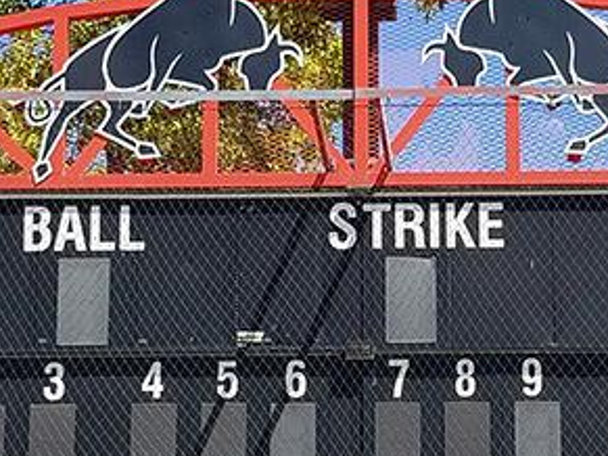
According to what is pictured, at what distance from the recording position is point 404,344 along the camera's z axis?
12.4 meters

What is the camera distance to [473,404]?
12163 millimetres

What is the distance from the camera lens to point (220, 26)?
13.5 m

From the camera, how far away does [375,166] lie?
12.9 metres

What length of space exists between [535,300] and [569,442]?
0.91 meters

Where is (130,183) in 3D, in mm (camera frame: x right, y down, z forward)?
(-1090, -282, 12760)

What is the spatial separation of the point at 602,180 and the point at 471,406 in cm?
167

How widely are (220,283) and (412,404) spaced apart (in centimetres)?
142

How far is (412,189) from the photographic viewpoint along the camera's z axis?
12660 millimetres

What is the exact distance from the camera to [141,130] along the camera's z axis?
58.7 ft

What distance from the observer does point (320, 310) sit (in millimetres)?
12478

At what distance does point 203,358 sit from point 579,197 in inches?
100

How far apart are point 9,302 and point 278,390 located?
1.77m

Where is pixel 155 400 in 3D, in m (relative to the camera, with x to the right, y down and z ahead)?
(-0.90, 1.05, 12.34)

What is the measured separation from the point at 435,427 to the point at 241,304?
1437mm

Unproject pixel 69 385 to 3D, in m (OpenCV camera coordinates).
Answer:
(-1.43, 0.96, 12.35)

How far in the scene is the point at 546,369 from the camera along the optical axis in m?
12.2

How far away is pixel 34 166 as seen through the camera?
42.8ft
